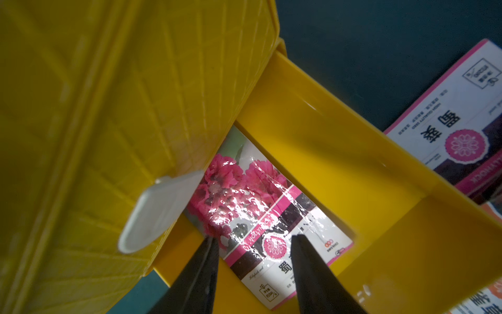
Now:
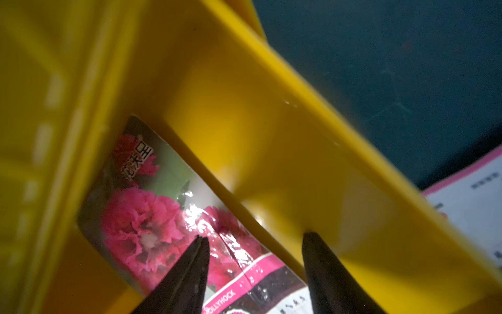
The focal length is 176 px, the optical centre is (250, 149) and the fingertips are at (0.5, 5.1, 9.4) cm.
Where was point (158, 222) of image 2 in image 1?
[221, 175]
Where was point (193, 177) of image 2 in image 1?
[246, 143]
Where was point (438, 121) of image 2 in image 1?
[378, 102]
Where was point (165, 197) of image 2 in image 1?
[228, 157]
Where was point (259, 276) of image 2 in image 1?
[286, 204]
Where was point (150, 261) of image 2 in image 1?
[213, 203]
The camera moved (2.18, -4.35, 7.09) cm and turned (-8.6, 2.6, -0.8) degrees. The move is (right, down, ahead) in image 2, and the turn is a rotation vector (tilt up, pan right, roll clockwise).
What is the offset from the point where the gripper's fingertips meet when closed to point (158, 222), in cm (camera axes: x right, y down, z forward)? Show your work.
In image 1: (221, 175)
Lens distortion: small
With the camera's turn undone = (221, 175) rotated by (8.6, -2.6, 0.8) degrees = (213, 148)
Shift in y = 148 − 222 = -74 px
Pixels from centre = 148 − 149 = -1 px
Depth = (focal length × move down − pixels from centre × move ahead) ÷ shift = (176 × (-4.35) − (-1) × 7.09) ÷ (-74) = (-765.6 − (-7.09)) ÷ (-74) = -758.51 ÷ (-74) = 10.3 cm
Right of the camera ≈ -5.5 cm
Down from the camera ≈ 4.0 cm
Offset = (right, down, depth) − fingertips = (-5.5, 4.0, 10.3) − (0.5, 5.1, 9.4) = (-6.0, -1.1, 0.9) cm
If I closed now, would that point be between the fingertips? no
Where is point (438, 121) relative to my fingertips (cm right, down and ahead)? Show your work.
In image 1: (378, 102)
Lens distortion: small
With the camera's turn undone = (378, 102) rotated by (8.6, -2.6, 0.8) degrees = (373, 76)
Shift in x = 373 − 438 = -65 px
Pixels from centre = 373 − 250 = 123 px
Depth = (focal length × move right − pixels from centre × move ahead) ÷ shift = (176 × 2.18 − 123 × 7.09) ÷ (-65) = (383.68 − 872.07) ÷ (-65) = -488.39 ÷ (-65) = 7.5 cm
Right of the camera = (x − centre x) × depth ÷ focal length = (438 − 250) × 7.5 ÷ 176 = 8.0 cm
Down from the camera = (y − centre y) × depth ÷ focal length = (121 − 149) × 7.5 ÷ 176 = -1.2 cm
Offset = (right, down, depth) − fingertips = (8.0, -1.2, 7.5) − (0.5, 5.1, 9.4) = (7.5, -6.3, -1.9) cm
If I closed now, would that point be between the fingertips? no
